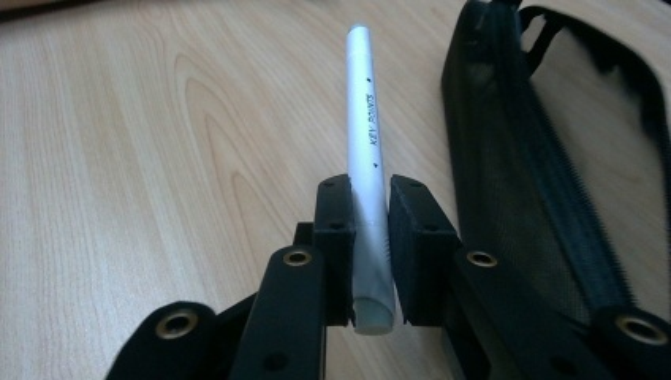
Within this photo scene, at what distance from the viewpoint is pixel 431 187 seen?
0.661ft

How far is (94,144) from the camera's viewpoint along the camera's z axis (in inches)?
7.84

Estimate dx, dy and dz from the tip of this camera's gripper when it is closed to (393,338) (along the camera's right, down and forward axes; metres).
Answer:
(0.017, 0.060, 0.041)

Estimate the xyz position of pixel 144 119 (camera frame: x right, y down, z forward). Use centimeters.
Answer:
(-11.8, -4.4, 21.3)

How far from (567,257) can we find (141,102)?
241 millimetres

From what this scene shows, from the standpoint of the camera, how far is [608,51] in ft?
0.543

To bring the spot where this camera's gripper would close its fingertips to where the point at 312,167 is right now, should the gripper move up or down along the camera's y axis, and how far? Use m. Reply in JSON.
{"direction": "up", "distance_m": 0.020}

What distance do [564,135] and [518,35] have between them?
114 mm

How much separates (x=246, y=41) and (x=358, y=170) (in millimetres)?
190

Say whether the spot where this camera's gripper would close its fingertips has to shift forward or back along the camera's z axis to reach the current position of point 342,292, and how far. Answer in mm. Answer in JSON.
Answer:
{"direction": "back", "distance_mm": 32}

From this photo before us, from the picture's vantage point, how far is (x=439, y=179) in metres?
0.206

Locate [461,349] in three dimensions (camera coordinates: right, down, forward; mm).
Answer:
(25, 32, 69)

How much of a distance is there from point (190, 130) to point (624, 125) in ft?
0.984

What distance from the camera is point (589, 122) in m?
0.246

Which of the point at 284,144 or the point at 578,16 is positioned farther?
the point at 578,16

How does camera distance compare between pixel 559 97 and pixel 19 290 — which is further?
pixel 559 97

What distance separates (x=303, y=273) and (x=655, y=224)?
0.772 feet

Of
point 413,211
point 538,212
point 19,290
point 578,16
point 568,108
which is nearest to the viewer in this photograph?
point 413,211

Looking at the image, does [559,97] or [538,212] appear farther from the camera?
[559,97]

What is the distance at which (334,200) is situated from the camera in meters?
0.091

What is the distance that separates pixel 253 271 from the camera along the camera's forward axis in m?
0.165

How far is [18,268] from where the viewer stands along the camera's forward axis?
0.516 ft

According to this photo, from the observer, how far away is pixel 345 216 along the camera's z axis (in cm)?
8.3

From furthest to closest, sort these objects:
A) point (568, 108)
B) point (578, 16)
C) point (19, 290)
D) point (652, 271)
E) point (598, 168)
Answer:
point (578, 16) > point (568, 108) > point (598, 168) > point (652, 271) > point (19, 290)

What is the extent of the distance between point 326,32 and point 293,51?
0.038 metres

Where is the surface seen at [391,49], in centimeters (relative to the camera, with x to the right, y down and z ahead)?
(4.5, -11.2, 27.5)

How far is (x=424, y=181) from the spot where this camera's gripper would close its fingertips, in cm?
10.2
